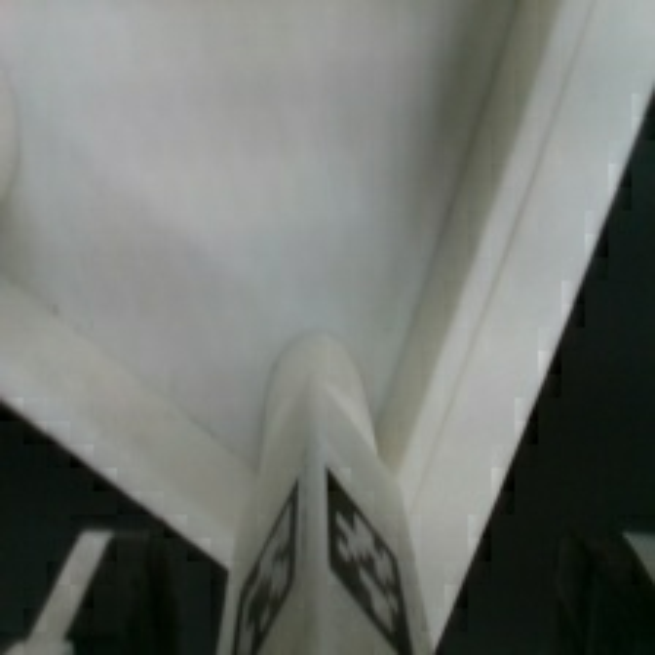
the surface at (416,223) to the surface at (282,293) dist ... 4.4 centimetres
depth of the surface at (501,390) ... 12.7 centimetres
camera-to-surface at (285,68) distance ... 13.4 centimetres
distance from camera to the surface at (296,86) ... 13.5 centimetres
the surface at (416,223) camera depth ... 14.4 centimetres
